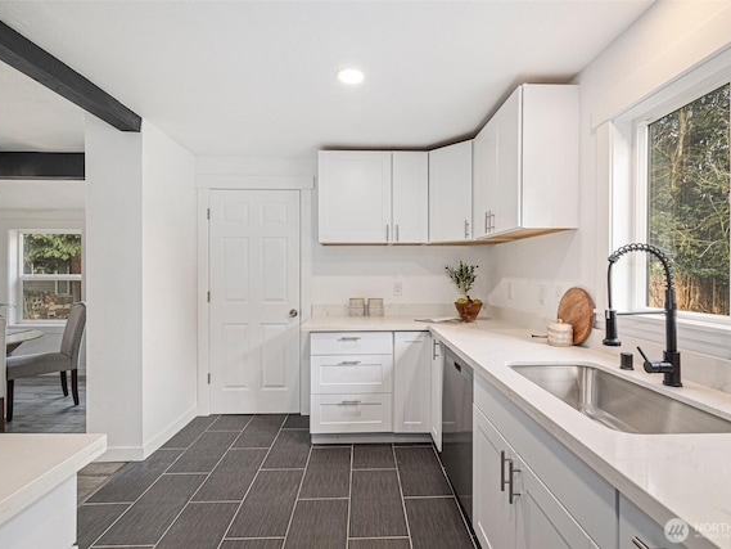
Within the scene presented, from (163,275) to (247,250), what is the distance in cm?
79

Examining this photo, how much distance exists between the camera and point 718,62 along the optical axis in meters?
1.33

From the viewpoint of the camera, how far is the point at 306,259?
3688 millimetres

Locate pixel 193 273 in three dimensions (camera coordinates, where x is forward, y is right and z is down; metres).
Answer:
(3.61, -1.51, -0.01)

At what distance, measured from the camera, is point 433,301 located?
145 inches

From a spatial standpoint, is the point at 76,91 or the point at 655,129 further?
the point at 76,91

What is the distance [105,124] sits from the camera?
277cm

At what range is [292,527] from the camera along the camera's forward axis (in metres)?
2.03

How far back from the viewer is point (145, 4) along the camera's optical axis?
1.61 metres

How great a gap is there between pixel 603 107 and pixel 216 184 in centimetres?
302

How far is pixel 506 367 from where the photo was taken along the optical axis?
1.67 m

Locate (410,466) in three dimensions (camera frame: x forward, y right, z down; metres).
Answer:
(2.66, 0.29, 1.25)

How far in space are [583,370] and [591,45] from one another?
1478 millimetres

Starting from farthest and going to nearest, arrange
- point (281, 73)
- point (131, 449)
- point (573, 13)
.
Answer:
point (131, 449), point (281, 73), point (573, 13)

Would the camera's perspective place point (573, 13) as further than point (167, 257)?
No

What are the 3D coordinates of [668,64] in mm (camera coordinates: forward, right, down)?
(1502, 1127, -777)

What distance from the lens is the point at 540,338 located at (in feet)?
7.52

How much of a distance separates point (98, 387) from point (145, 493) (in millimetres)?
824

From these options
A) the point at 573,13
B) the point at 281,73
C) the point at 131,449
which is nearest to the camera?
the point at 573,13

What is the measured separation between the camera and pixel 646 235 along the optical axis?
1.83m

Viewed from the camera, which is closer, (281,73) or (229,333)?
(281,73)

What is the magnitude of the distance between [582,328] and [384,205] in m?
1.78

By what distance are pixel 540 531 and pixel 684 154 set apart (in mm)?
1514
